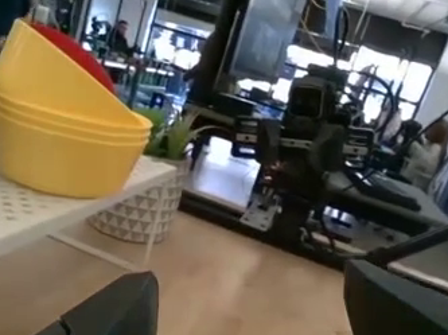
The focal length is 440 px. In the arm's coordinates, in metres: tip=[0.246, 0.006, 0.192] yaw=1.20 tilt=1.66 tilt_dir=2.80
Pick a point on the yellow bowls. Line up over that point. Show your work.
Yellow bowls: pixel (65, 129)
Going straight down, the gripper lands: below the picture
Error right in the picture: about -0.104 m
Error up in the picture: about 0.180 m
Picture right, in the arm's axes = (cos(yaw), sin(yaw)) = (cos(1.20), sin(1.20)) = (0.362, 0.932)
Picture up, in the arm's axes = (-sin(yaw), cos(yaw)) = (-0.932, 0.362)
Move = error right * picture right + error up * picture up = -0.104 * (0.362, 0.932) + 0.180 * (-0.932, 0.362) = (-0.205, -0.032) m
Target = tip + move = (0.246, 0.006) + (-0.205, -0.032) = (0.041, -0.026) m
Distance to move = sqrt((-0.205)^2 + (-0.032)^2) = 0.207 m
Lined up to begin with (within 0.02 m)? 0.207 >= 0.02, so no
